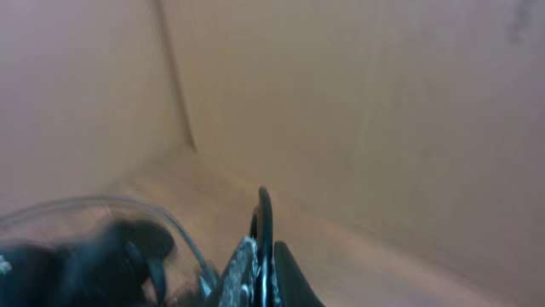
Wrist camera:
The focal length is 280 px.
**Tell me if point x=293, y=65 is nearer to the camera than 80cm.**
yes

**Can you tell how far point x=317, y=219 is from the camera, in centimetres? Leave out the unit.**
77.6

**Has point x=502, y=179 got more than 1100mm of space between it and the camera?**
no

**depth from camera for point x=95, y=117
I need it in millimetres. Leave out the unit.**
884

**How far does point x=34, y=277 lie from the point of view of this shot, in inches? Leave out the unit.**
9.4

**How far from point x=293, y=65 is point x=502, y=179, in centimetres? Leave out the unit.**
45.9

